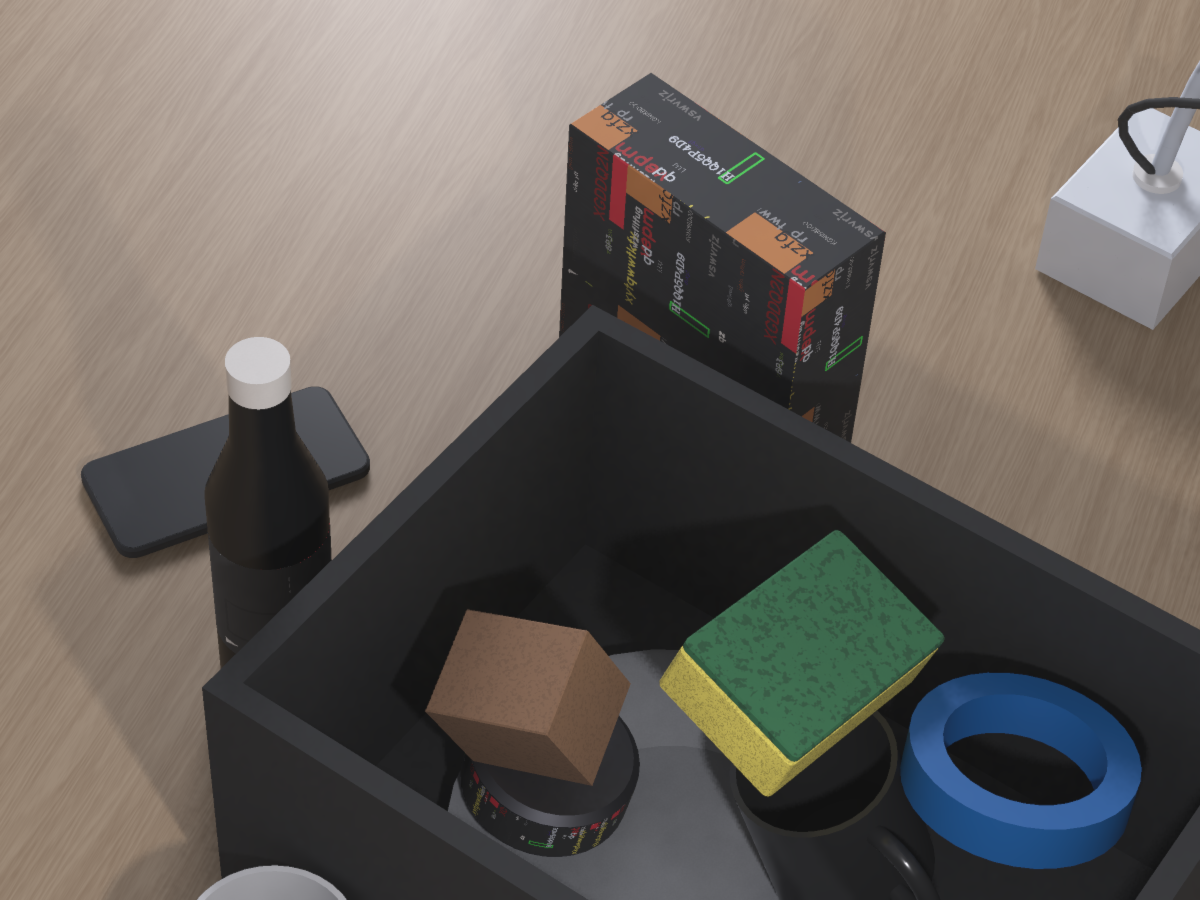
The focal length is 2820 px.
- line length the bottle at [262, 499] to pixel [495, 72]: 0.53 m
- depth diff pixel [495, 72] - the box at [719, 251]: 0.36 m
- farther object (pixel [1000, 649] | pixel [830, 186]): pixel [830, 186]
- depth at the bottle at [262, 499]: 1.34 m
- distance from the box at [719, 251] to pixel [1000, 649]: 0.25 m
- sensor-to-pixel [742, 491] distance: 1.42 m
